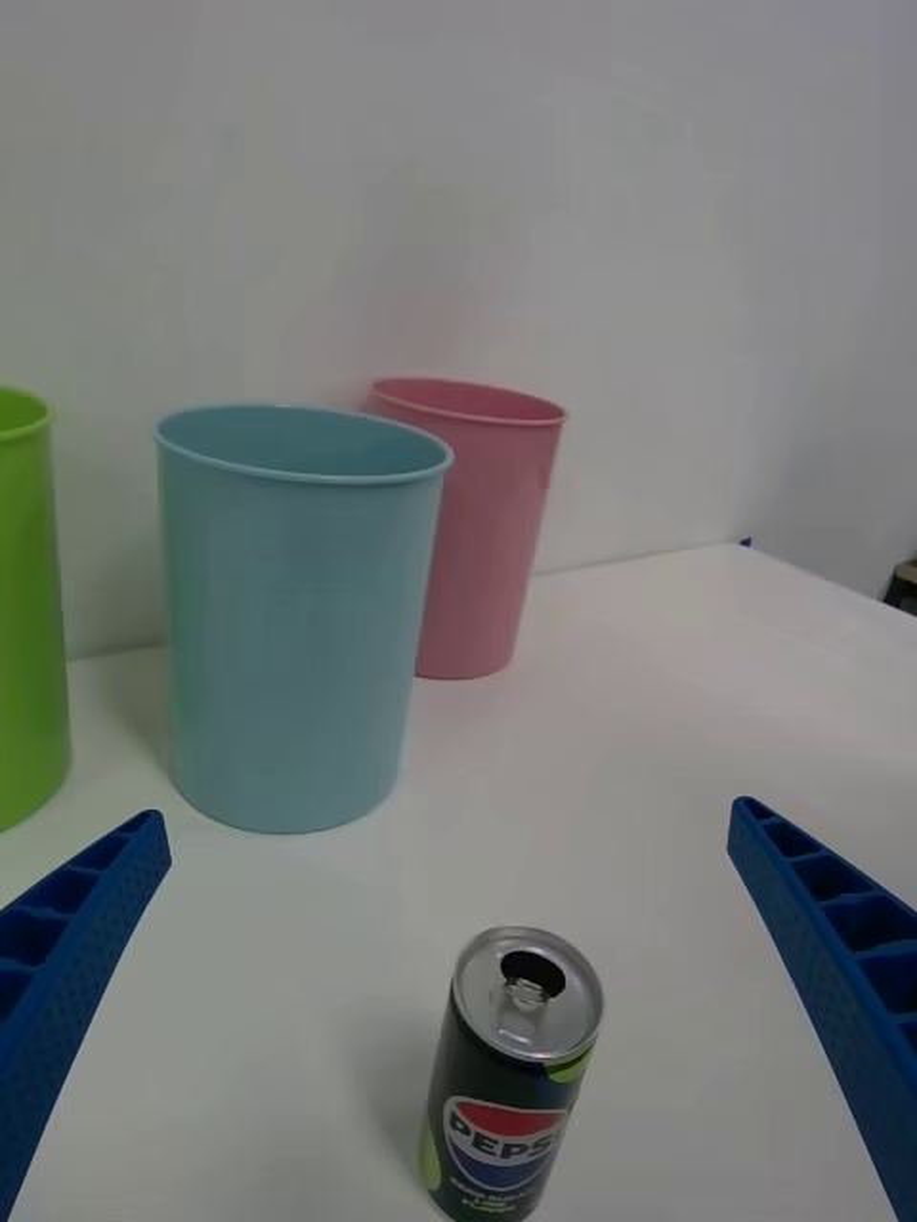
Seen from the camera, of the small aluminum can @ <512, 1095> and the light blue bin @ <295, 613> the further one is the light blue bin.
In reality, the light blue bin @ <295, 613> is 14.3 cm wide.
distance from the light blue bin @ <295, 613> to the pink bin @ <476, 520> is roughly 22.7 cm
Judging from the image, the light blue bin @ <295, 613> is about 26.9 cm long.
